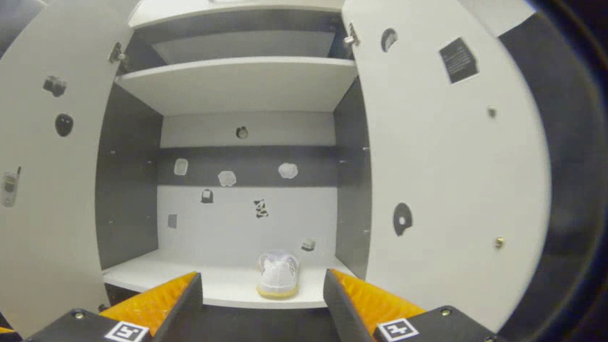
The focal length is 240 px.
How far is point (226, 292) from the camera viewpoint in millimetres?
320

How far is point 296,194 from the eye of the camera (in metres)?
0.613

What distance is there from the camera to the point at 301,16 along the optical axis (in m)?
0.407

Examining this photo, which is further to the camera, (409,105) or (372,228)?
(372,228)

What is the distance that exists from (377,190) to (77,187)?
46.7 centimetres

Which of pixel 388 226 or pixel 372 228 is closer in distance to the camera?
pixel 388 226

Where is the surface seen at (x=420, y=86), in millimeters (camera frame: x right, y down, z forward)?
(124, -97, 202)

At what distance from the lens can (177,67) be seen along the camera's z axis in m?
0.360

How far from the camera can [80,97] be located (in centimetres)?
22.2

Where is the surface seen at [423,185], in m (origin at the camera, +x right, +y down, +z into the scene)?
(0.121, 0.014, 0.210)

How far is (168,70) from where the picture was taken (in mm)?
357

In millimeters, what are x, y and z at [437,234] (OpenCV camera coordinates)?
(126, 63, 179)

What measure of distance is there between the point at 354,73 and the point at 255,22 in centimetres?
26.2

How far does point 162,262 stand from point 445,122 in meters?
0.595

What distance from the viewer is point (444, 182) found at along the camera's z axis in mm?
178

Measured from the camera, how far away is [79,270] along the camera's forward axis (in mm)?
197

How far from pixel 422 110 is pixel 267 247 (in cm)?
53.4

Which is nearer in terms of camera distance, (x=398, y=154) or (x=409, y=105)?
(x=409, y=105)

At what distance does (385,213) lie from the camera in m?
0.290

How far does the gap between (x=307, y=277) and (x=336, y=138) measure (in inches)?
15.95

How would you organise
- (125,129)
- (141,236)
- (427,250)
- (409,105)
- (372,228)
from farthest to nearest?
(141,236)
(125,129)
(372,228)
(409,105)
(427,250)

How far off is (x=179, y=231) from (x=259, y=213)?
24.0cm

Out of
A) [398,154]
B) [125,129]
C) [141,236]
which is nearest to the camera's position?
[398,154]
